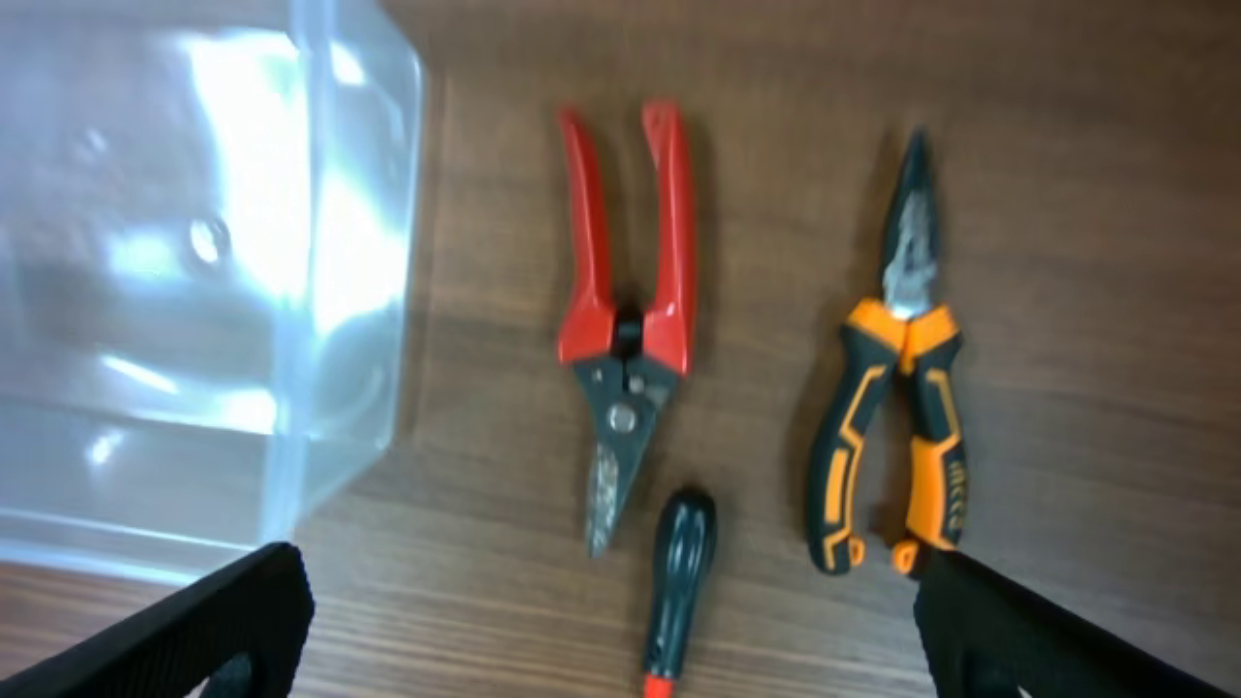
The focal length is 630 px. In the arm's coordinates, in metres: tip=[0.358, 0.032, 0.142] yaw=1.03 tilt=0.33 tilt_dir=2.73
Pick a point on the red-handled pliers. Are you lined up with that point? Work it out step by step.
Red-handled pliers: at (627, 346)
Spot straight below the gripper: (634, 401)
Gap right in the image ~ -0.003 m
Gap up in the image ~ 0.020 m
Image right, in the arm's axes = (cos(yaw), sin(yaw)) = (cos(1.03), sin(1.03)) = (0.515, 0.857)
Image up, in the arm's axes = (-sin(yaw), cos(yaw)) = (-0.857, 0.515)
Move = gap right * image right + gap up * image up = -0.003 * (0.515, 0.857) + 0.020 * (-0.857, 0.515) = (-0.019, 0.008) m
New position = tip + move = (0.358, 0.032) + (-0.019, 0.008) = (0.339, 0.040) m
Length of the move = sqrt((-0.019)**2 + 0.008**2) = 0.021 m
Lined up (within 0.02 m)? 0.021 >= 0.02, so no
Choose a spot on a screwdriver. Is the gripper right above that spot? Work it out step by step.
Screwdriver: at (687, 520)
Spot straight below the gripper: (634, 401)
Gap right in the image ~ 0.020 m
Gap up in the image ~ -0.044 m
Image right, in the arm's axes = (cos(yaw), sin(yaw)) = (cos(1.03), sin(1.03)) = (0.515, 0.857)
Image up, in the arm's axes = (-sin(yaw), cos(yaw)) = (-0.857, 0.515)
Move = gap right * image right + gap up * image up = 0.020 * (0.515, 0.857) + (-0.044) * (-0.857, 0.515) = (0.048, -0.006) m
New position = tip + move = (0.358, 0.032) + (0.048, -0.006) = (0.406, 0.026) m
Length of the move = sqrt(0.048**2 + (-0.006)**2) = 0.048 m
Lined up (within 0.02 m)? 0.048 >= 0.02, so no
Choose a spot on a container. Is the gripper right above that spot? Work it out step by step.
Container: at (214, 119)
Spot straight below the gripper: (634, 401)
Gap right in the image ~ -0.171 m
Gap up in the image ~ 0.110 m
Image right, in the arm's axes = (cos(yaw), sin(yaw)) = (cos(1.03), sin(1.03)) = (0.515, 0.857)
Image up, in the arm's axes = (-sin(yaw), cos(yaw)) = (-0.857, 0.515)
Move = gap right * image right + gap up * image up = -0.171 * (0.515, 0.857) + 0.110 * (-0.857, 0.515) = (-0.182, -0.090) m
New position = tip + move = (0.358, 0.032) + (-0.182, -0.090) = (0.176, -0.058) m
Length of the move = sqrt((-0.182)**2 + (-0.090)**2) = 0.203 m
Lined up (within 0.02 m)? 0.203 >= 0.02, so no
